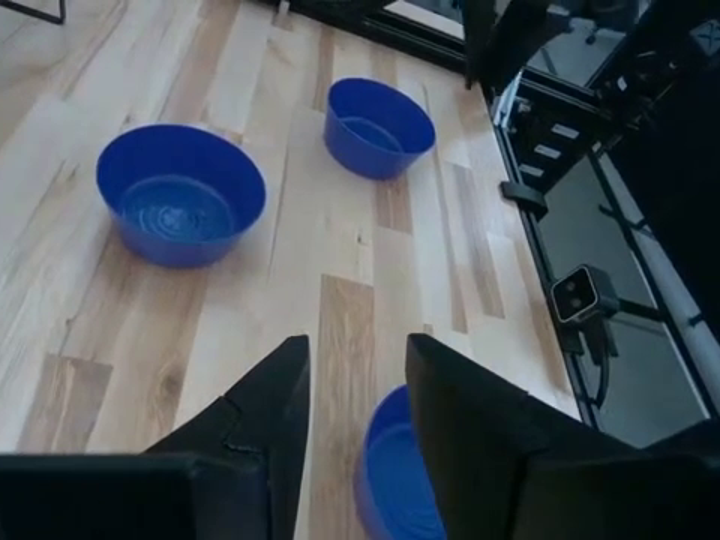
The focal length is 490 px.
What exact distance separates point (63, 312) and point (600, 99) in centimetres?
87.9

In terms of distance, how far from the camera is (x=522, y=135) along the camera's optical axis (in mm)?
848

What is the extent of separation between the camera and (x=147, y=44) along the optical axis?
51.2 centimetres

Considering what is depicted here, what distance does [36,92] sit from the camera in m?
0.406

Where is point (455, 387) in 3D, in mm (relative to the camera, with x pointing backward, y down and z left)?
(-80, 19, -15)

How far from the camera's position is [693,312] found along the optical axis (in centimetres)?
227.6

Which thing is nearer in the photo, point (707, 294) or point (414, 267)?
point (414, 267)

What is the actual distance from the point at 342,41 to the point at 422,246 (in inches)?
14.80

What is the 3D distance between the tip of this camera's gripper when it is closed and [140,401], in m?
0.232

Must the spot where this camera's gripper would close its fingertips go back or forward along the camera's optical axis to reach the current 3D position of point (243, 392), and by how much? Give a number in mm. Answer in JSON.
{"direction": "back", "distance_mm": 35}

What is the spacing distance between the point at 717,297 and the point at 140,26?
2.508 meters

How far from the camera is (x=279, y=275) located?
1.284 feet

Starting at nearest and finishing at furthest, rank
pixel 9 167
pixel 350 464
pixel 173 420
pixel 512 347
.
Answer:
pixel 173 420, pixel 350 464, pixel 9 167, pixel 512 347

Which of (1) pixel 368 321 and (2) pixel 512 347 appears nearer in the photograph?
(1) pixel 368 321

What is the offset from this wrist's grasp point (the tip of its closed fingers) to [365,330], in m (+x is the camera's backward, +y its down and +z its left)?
(-0.282, 0.029, -0.003)

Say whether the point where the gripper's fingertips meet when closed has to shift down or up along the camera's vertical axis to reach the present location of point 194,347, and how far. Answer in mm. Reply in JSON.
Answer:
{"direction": "down", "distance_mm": 33}

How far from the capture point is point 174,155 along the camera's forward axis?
391mm

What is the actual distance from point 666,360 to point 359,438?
2114 mm

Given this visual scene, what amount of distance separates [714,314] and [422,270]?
2.295m

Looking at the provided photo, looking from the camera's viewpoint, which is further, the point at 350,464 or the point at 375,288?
the point at 375,288

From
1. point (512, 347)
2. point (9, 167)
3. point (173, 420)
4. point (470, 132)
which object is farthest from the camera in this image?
point (470, 132)

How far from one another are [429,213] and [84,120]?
342 mm

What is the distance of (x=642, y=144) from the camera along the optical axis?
291.6 cm

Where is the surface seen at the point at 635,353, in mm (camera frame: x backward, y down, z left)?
(-1994, 329, -1077)

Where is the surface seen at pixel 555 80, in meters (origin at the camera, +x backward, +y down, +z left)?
(-0.837, -0.315, -0.323)

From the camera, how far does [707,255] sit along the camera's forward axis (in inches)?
92.17

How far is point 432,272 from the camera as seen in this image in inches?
18.35
